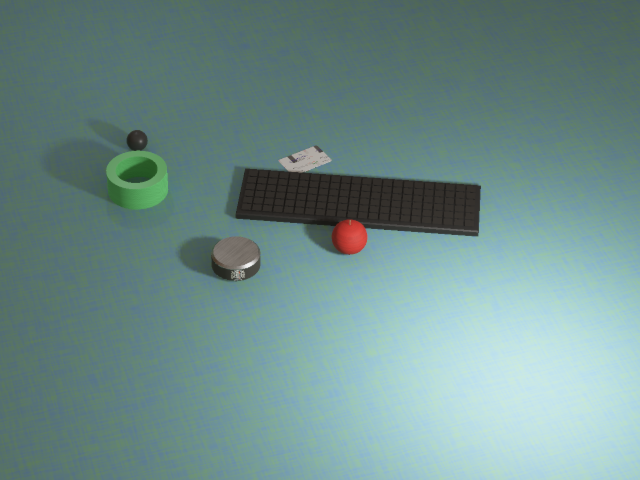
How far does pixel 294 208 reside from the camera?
3056 millimetres

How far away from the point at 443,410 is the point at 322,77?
910 millimetres

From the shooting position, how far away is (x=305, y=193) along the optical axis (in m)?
3.084

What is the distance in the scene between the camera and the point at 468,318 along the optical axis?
2.870 meters

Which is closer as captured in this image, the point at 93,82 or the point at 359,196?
the point at 359,196

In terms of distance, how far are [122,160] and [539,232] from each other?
0.764 metres

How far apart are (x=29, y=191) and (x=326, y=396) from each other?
0.738 metres

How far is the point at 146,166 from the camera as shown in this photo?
311.9cm

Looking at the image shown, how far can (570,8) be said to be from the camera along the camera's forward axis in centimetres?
356.8

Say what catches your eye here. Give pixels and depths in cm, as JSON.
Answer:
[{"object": "card", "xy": [305, 160], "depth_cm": 317.9}, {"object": "ball", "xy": [137, 140], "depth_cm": 316.7}]

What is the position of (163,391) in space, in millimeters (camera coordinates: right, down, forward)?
(-251, 243, 2737)

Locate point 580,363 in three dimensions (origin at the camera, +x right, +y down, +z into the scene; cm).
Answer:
(42.7, 20.2, 279.4)

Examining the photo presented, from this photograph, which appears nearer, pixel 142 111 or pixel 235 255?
pixel 235 255

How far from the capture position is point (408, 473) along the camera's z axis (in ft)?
8.577

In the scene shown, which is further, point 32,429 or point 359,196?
point 359,196

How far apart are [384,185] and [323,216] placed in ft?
0.458

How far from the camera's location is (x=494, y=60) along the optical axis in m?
3.426

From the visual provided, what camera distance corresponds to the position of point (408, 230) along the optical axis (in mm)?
3030
